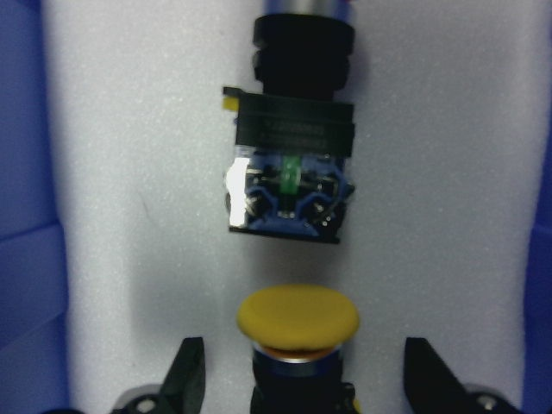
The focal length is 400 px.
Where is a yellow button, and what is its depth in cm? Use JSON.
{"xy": [285, 316], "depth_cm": 12.5}
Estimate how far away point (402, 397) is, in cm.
15.3
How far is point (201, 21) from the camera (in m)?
0.135
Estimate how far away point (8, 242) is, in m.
0.118
